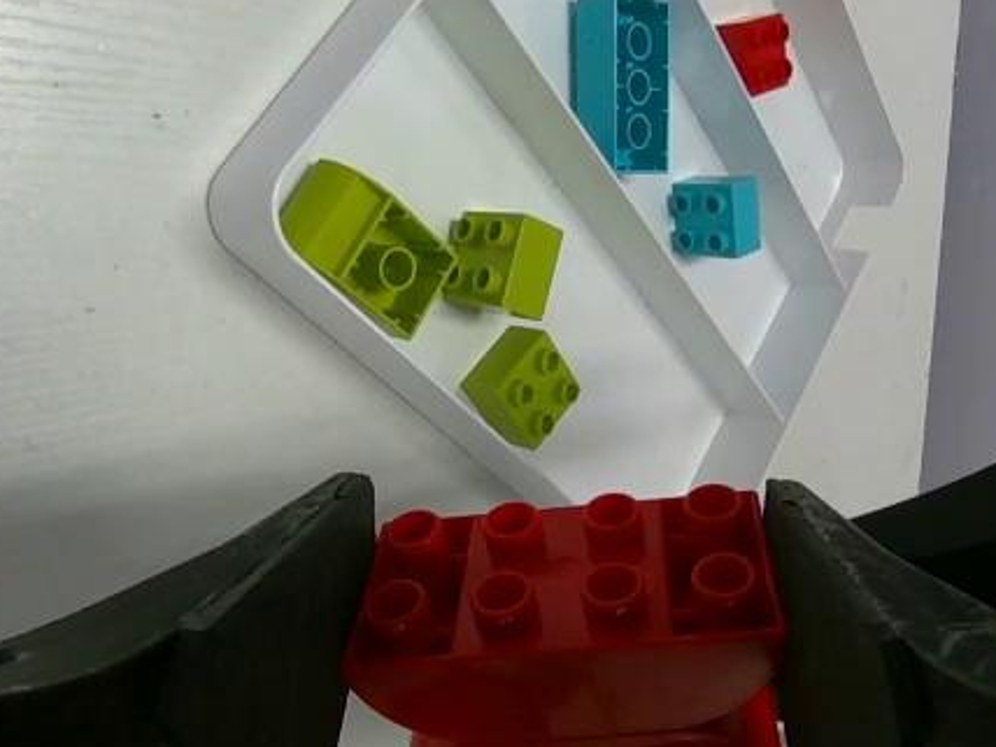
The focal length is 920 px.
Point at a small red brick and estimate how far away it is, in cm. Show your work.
Location: (755, 52)
Edge pixels: (749, 19), (773, 90)
Size in the image = √((773 - 749)² + (90 - 19)²) = 75 px
Real size ≈ 3.1 cm
Depth = focal length · real size / size in the image = 920 · 3.1 / 75 = 38.0 cm
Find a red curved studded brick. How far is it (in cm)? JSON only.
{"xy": [573, 634], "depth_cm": 12.2}
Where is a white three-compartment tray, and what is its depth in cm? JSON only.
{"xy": [247, 215], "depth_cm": 24.1}
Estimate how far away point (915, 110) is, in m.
0.562
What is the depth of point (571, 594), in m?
0.128
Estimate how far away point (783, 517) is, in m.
0.133
